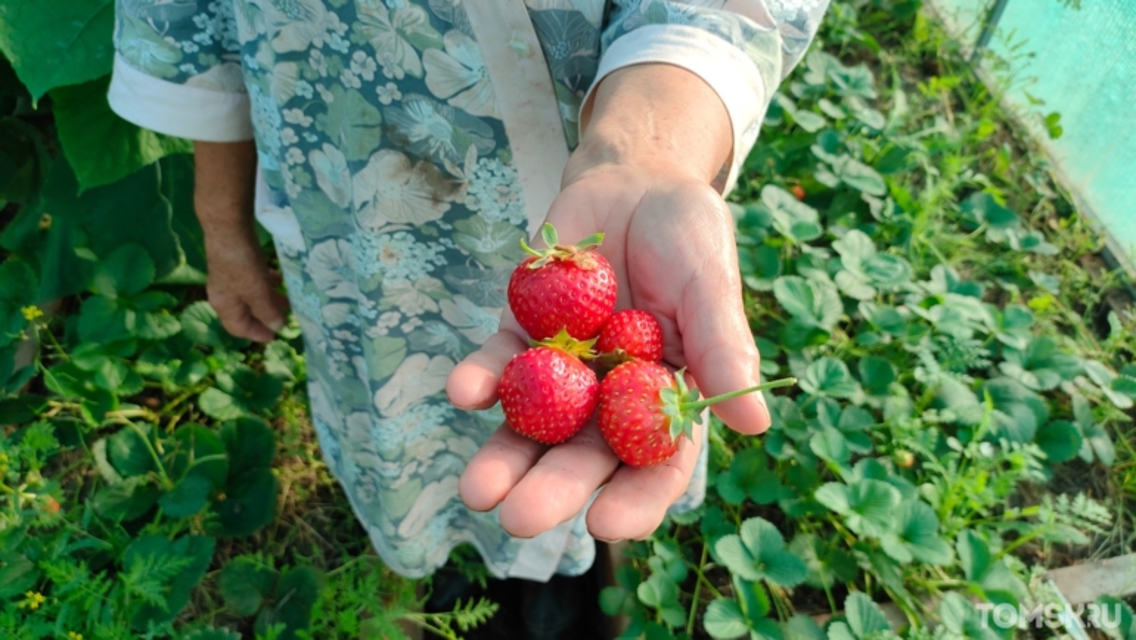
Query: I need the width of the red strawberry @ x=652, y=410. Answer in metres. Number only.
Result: 0.036
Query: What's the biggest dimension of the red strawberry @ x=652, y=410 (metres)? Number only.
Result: 0.070
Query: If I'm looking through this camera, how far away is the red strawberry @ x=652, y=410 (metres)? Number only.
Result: 0.359
